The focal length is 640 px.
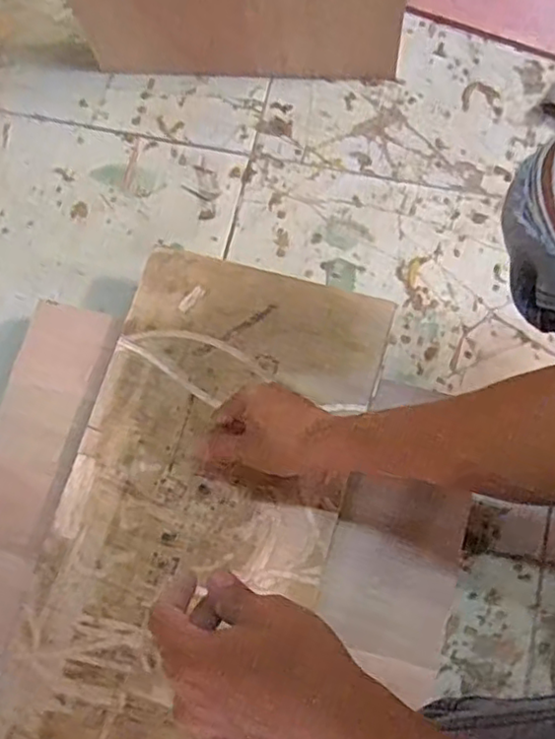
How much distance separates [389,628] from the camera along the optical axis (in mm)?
572

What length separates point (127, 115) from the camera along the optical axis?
0.815 metres

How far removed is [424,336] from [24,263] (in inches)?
18.22

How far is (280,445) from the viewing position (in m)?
0.488

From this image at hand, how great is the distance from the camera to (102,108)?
0.820 metres

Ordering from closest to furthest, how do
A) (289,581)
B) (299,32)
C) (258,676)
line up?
1. (258,676)
2. (289,581)
3. (299,32)

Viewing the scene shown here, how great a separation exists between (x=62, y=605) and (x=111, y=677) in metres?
0.080

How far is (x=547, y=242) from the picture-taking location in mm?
397

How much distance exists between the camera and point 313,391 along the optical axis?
62.9cm

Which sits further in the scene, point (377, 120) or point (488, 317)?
point (377, 120)

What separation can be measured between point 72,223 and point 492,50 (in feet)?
1.781

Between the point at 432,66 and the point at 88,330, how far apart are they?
1.694 ft

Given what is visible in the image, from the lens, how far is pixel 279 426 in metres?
0.486

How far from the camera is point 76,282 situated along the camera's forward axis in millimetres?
748

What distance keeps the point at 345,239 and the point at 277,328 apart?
0.529ft

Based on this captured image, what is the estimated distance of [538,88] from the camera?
30.50 inches

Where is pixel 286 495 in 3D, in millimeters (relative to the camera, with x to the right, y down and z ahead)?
(9, 120, 597)

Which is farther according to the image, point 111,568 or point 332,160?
point 332,160

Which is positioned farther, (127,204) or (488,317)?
(127,204)

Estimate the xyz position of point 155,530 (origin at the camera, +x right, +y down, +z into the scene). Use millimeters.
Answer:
(-114, 153, 600)

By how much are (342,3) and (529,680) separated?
72.4cm

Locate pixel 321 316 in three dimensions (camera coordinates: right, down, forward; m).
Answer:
(0.046, -0.051, 0.647)

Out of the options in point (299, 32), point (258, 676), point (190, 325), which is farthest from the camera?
point (299, 32)
